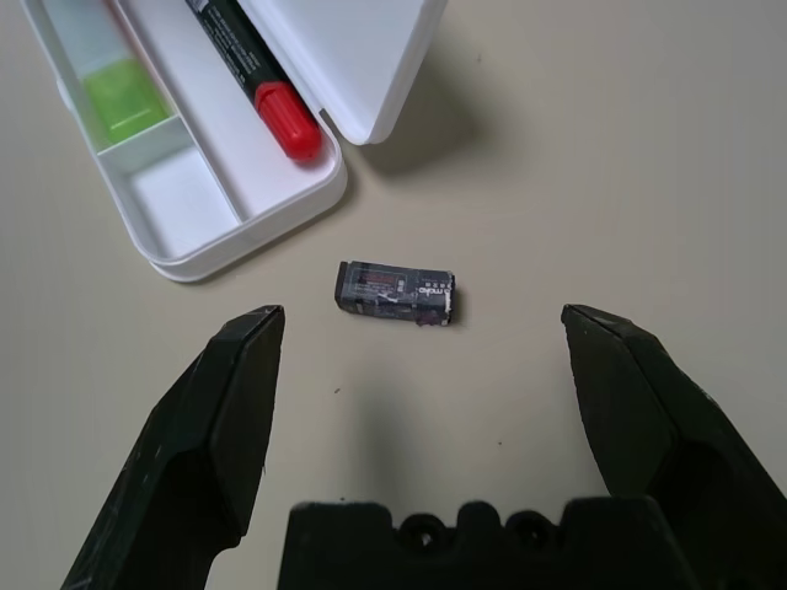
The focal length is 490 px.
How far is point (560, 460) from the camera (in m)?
0.162
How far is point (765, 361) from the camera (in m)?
0.171
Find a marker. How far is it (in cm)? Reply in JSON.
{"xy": [250, 60], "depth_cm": 20.2}
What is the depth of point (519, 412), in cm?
16.8
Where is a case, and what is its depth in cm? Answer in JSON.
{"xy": [203, 184], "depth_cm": 19.6}
